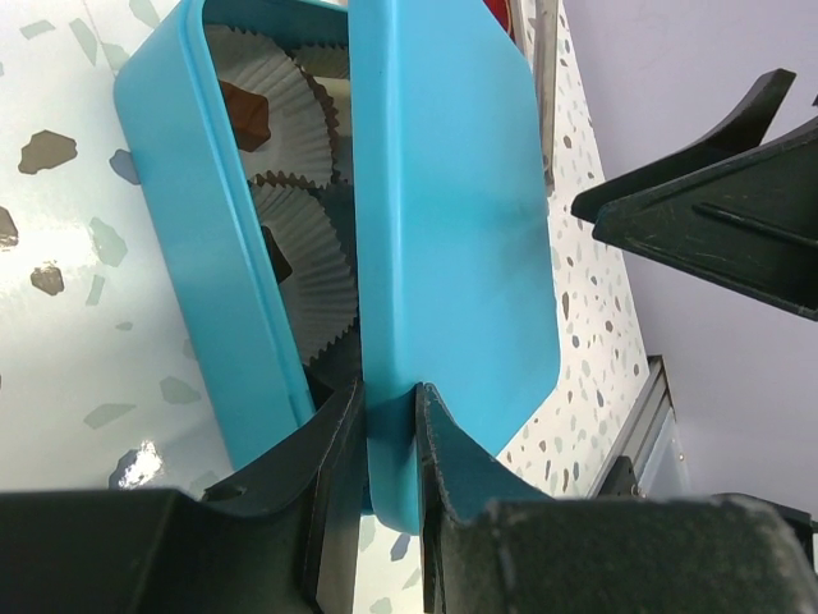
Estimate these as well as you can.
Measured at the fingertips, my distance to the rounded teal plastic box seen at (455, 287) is 4.3 centimeters.
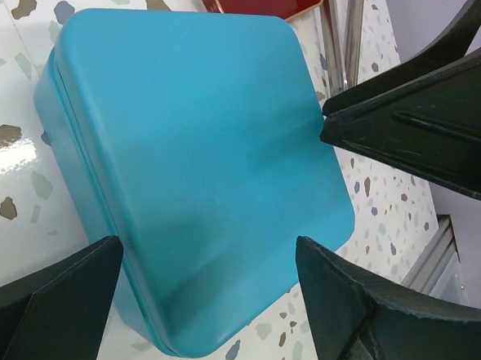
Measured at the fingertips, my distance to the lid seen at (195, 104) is 7.7 centimeters.
